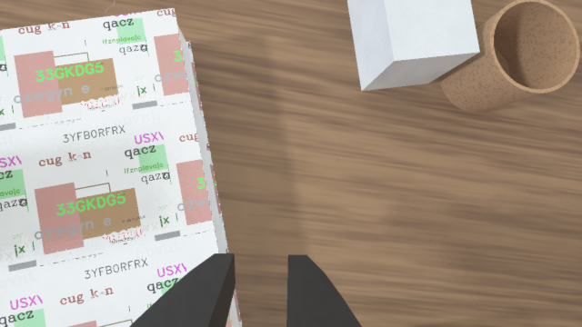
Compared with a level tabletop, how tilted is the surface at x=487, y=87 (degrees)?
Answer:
Approximately 88 degrees.
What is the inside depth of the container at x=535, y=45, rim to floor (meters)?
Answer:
Approximately 0.041m.
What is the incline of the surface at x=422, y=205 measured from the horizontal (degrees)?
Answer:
Approximately 0 degrees.
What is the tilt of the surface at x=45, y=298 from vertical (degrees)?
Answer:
Approximately 90 degrees.
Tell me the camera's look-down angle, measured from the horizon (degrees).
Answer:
Approximately 83 degrees.
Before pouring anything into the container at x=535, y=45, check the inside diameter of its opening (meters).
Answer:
Approximately 0.045m.
